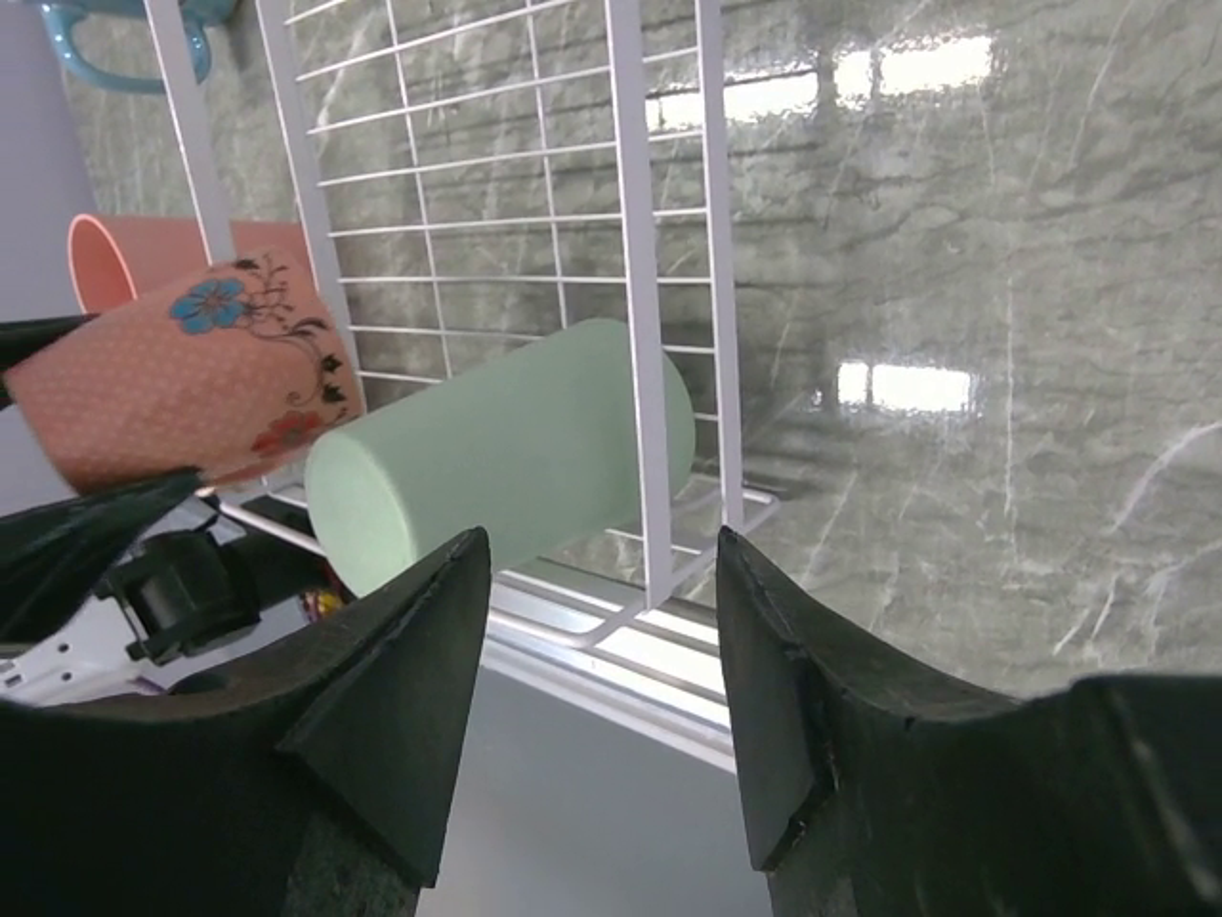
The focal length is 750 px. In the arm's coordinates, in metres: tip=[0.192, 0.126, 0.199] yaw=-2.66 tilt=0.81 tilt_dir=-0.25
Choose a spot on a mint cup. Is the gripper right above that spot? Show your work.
Mint cup: pixel (497, 459)
Spot straight below the gripper: (921, 360)
Offset right in the picture ~ -0.085 m
Offset up in the picture ~ -0.018 m
Picture right, in the arm's axes = (cos(yaw), sin(yaw)) = (cos(-2.66), sin(-2.66)) = (-0.886, -0.463)
Picture up, in the arm's axes = (-sin(yaw), cos(yaw)) = (0.463, -0.886)
Move = offset right * picture right + offset up * picture up = -0.085 * (-0.886, -0.463) + (-0.018) * (0.463, -0.886) = (0.067, 0.055) m
New position = tip + move = (0.192, 0.126) + (0.067, 0.055) = (0.259, 0.181) m
Distance to move = sqrt(0.067**2 + 0.055**2) = 0.087 m
Lined up (within 0.02 m)? 0.087 >= 0.02, so no
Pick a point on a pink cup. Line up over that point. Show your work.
Pink cup: pixel (189, 381)
Spot straight below the gripper: (921, 360)
Offset right in the picture ~ -0.191 m
Offset up in the picture ~ 0.000 m
Picture right, in the arm's axes = (cos(yaw), sin(yaw)) = (cos(-2.66), sin(-2.66)) = (-0.886, -0.463)
Picture up, in the arm's axes = (-sin(yaw), cos(yaw)) = (0.463, -0.886)
Move = offset right * picture right + offset up * picture up = -0.191 * (-0.886, -0.463) + 0.000 * (0.463, -0.886) = (0.169, 0.088) m
New position = tip + move = (0.192, 0.126) + (0.169, 0.088) = (0.361, 0.214) m
Distance to move = sqrt(0.169**2 + 0.088**2) = 0.191 m
Lined up already (within 0.02 m)? 0.191 >= 0.02, so no
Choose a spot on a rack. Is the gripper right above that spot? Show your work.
Rack: pixel (631, 287)
Spot straight below the gripper: (921, 360)
Offset right in the picture ~ -0.056 m
Offset up in the picture ~ 0.036 m
Picture right, in the arm's axes = (cos(yaw), sin(yaw)) = (cos(-2.66), sin(-2.66)) = (-0.886, -0.463)
Picture up, in the arm's axes = (-sin(yaw), cos(yaw)) = (0.463, -0.886)
Move = offset right * picture right + offset up * picture up = -0.056 * (-0.886, -0.463) + 0.036 * (0.463, -0.886) = (0.066, -0.006) m
New position = tip + move = (0.192, 0.126) + (0.066, -0.006) = (0.258, 0.120) m
Distance to move = sqrt(0.066**2 + (-0.006)**2) = 0.066 m
Lined up (within 0.02 m)? 0.066 >= 0.02, so no
